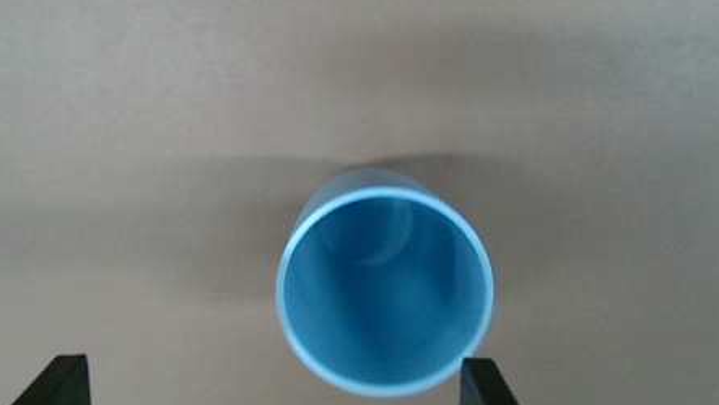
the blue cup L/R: Right.
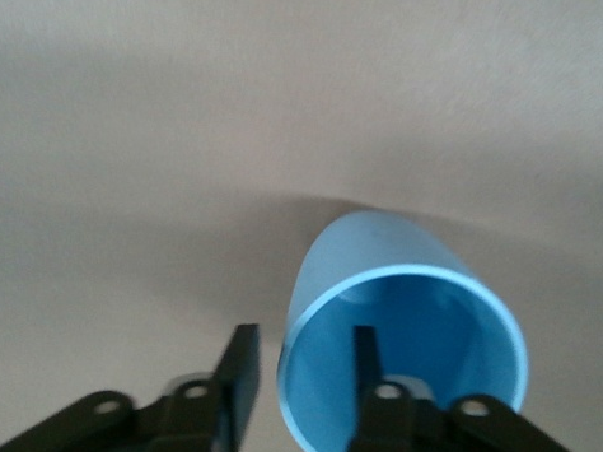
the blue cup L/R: Right.
